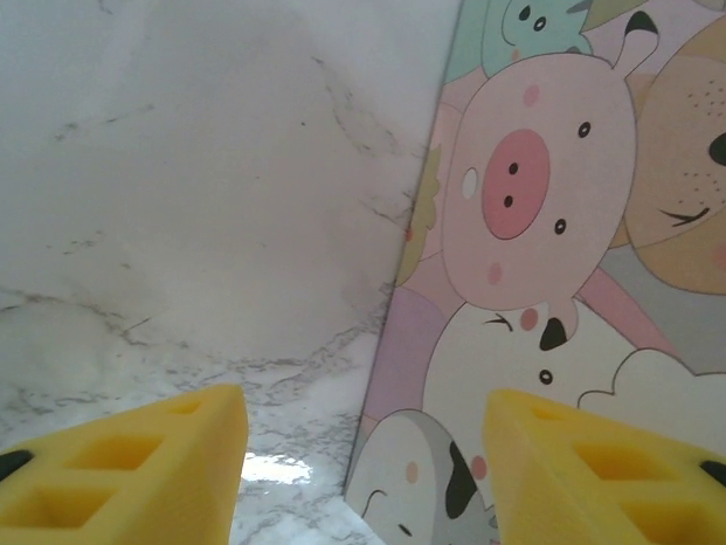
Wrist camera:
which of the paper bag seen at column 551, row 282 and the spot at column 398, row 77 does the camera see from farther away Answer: spot at column 398, row 77
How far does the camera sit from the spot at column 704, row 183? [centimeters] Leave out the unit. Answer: 8.1
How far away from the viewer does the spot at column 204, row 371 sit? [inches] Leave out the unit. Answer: 4.7
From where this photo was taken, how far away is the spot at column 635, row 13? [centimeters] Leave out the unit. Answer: 9.7
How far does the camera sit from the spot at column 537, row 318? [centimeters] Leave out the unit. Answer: 10.5
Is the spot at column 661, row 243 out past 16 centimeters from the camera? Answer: no
